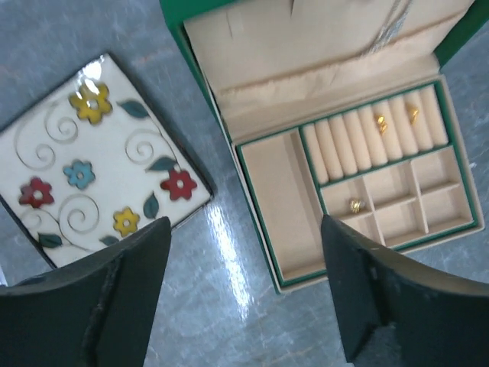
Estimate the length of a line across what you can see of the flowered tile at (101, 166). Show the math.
Actual size ≈ 20.6 cm
Edge pixels: (23, 226), (160, 123)
Size in pixels = √((160 - 23)² + (226 - 123)²) = 171 px
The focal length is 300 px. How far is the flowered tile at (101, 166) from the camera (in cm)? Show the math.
Depth = focal length · actual size / size in pixels = 300 · 20.6 / 171 = 36.1 cm
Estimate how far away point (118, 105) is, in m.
0.349
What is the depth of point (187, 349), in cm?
38.2
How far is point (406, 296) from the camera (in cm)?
6.9
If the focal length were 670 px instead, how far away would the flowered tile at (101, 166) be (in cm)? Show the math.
Depth = focal length · actual size / size in pixels = 670 · 20.6 / 171 = 80.7 cm
